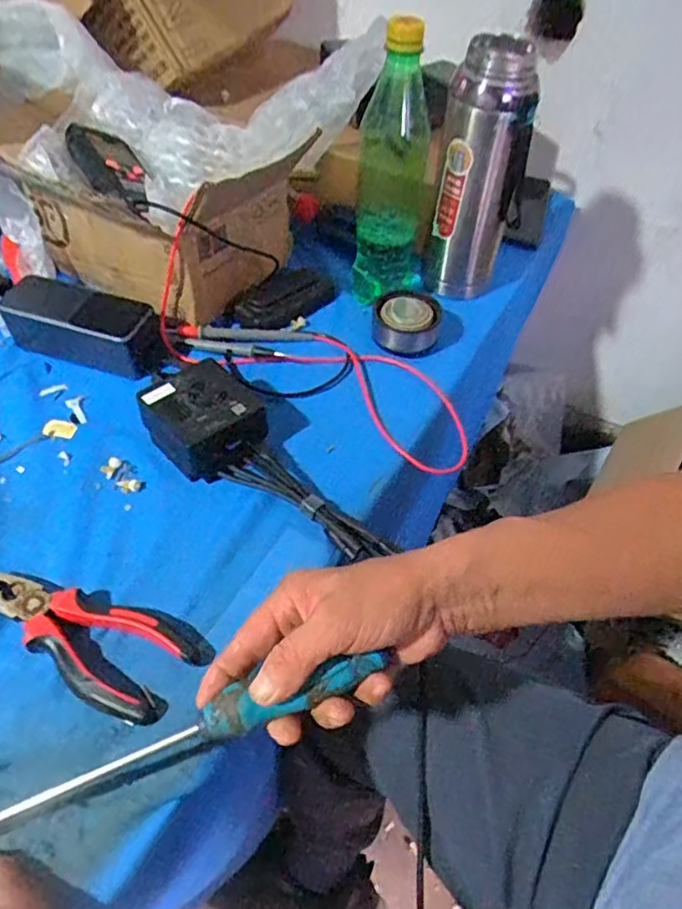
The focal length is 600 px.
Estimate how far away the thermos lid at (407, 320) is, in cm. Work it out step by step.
Opposite edges: (372, 323), (441, 323)
Actual size ≈ 6.9 cm
Size in the image = 441 - 372 = 69 px
Distance from the camera = focal length × actual size / size in the image = 600 × 6.9 / 69 = 60.0 cm
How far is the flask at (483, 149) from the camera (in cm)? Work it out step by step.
Opposite edges: (506, 33), (458, 299)
Actual size ≈ 27.0 cm
Size in the image = √((506 - 458)² + (299 - 33)²) = 270 px
Distance from the camera = focal length × actual size / size in the image = 600 × 27.0 / 270 = 60.0 cm
